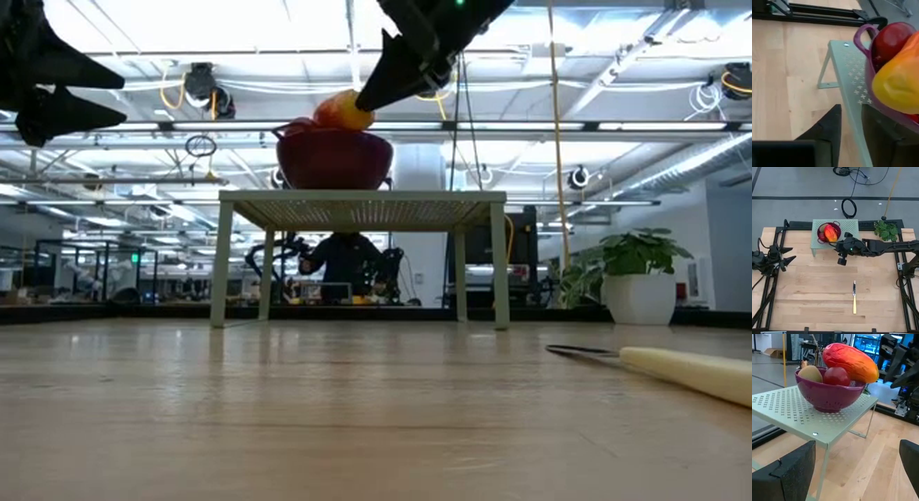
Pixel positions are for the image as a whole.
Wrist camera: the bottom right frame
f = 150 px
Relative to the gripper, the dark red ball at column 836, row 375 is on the left.
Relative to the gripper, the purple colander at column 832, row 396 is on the left.
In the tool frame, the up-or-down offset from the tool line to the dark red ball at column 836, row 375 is 3.7 cm up.
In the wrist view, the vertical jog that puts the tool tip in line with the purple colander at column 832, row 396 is 0.2 cm up.
